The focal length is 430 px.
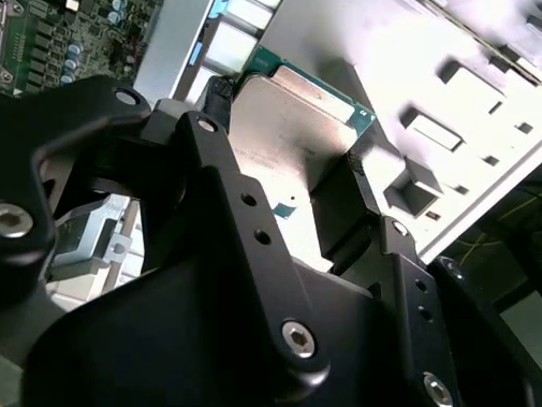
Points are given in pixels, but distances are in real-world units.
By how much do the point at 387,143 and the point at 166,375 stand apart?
0.21 m

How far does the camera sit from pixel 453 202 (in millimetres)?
452

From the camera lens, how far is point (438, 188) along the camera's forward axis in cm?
39.0

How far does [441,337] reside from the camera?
0.09m

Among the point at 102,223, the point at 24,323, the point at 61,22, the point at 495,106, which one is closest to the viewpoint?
the point at 24,323

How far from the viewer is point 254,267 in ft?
0.24

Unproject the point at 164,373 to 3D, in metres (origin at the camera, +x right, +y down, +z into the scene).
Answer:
(-0.015, 0.024, 0.060)

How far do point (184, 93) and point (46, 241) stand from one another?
297 millimetres

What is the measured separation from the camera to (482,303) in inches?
4.65

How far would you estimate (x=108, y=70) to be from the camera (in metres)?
0.33

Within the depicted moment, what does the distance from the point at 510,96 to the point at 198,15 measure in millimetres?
312

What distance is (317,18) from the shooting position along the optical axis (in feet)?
1.07

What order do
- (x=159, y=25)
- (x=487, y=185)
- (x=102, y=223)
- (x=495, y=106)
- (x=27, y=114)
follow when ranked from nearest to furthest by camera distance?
1. (x=27, y=114)
2. (x=159, y=25)
3. (x=102, y=223)
4. (x=495, y=106)
5. (x=487, y=185)

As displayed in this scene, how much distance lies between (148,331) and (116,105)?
6.1 cm

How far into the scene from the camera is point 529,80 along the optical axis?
338 mm

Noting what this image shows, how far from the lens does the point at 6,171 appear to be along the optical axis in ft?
0.23

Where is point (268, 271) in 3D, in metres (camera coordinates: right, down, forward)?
(0.000, 0.012, 0.076)

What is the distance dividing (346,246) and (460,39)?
0.905 feet

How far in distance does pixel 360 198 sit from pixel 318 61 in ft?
0.77

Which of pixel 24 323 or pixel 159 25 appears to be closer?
pixel 24 323

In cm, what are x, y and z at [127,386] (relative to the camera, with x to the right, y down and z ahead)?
(-1.9, 2.5, 5.6)

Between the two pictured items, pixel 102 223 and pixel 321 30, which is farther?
pixel 321 30

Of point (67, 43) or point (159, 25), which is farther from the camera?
point (67, 43)
